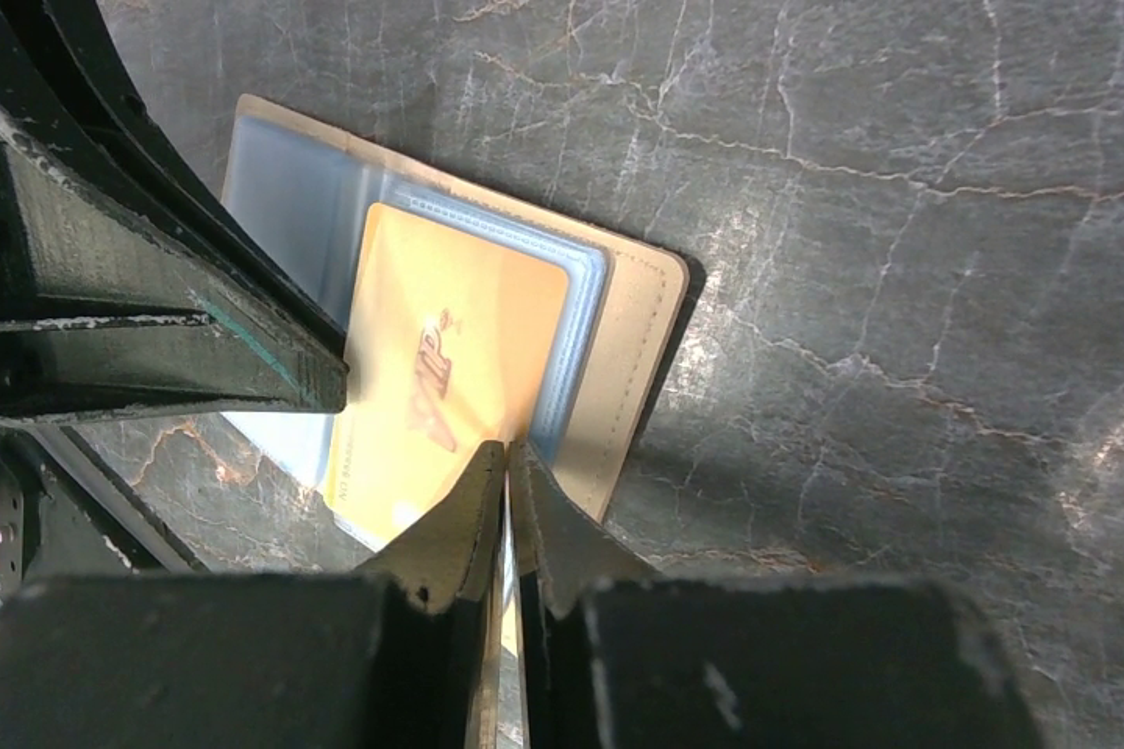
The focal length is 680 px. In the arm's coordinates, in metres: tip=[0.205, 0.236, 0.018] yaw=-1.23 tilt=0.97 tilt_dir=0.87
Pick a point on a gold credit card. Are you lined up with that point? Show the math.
Gold credit card: at (459, 300)
Where the gripper would land if lowered straight down: (537, 446)
Error right in the image ≈ -0.014 m
Error up in the image ≈ 0.033 m
Image right, in the arm's axes = (cos(yaw), sin(yaw)) = (cos(-1.23), sin(-1.23)) = (0.334, -0.942)
Image up, in the arm's axes = (-sin(yaw), cos(yaw)) = (0.942, 0.334)
Move = error right · image right + error up · image up = -0.014 · (0.334, -0.942) + 0.033 · (0.942, 0.334) = (0.026, 0.024) m
New position = tip + move = (0.205, 0.236) + (0.026, 0.024) = (0.231, 0.260) m
Length of the move = √(0.026² + 0.024²) = 0.035 m
Lined up (within 0.02 m)? 0.035 ≥ 0.02, so no
